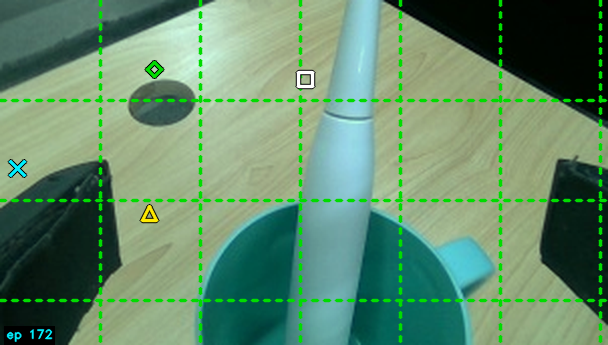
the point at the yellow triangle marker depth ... 26.8 cm.
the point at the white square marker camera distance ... 35.6 cm.
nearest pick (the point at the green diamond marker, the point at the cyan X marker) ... The point at the cyan X marker.
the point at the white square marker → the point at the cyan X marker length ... 21.8 cm.
